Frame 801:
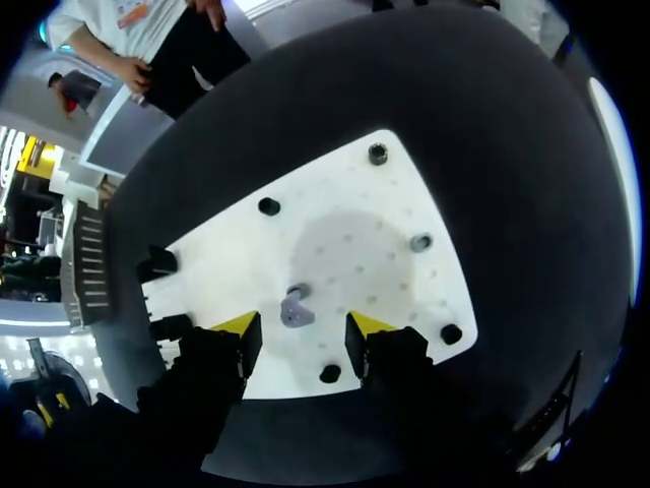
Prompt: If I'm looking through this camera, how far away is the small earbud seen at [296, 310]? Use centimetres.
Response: 10.8cm

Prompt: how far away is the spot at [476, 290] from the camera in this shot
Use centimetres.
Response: 10.4cm

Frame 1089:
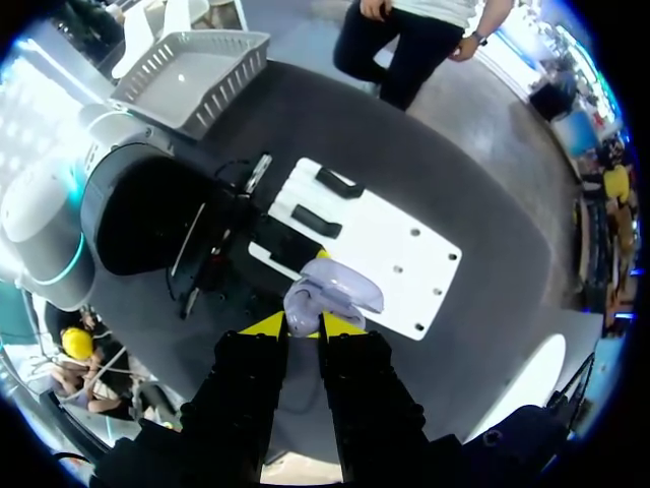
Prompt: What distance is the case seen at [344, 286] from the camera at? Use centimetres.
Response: 10.4cm

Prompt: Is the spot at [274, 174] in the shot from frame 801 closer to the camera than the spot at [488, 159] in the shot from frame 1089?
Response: yes

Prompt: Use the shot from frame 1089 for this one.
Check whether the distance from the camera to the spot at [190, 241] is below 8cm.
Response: no

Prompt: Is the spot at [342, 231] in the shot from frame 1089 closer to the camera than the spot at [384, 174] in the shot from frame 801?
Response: no

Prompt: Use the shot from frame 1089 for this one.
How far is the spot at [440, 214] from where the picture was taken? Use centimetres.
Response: 29.4cm

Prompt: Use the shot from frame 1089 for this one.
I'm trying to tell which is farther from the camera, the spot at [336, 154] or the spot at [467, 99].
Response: the spot at [467, 99]

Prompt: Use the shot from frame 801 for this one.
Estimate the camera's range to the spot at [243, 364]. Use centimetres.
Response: 7.8cm

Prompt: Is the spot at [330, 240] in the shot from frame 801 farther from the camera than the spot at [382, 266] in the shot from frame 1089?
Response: no

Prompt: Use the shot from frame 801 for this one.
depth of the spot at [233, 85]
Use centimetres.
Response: 19.6cm

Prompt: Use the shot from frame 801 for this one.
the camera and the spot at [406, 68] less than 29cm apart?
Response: yes

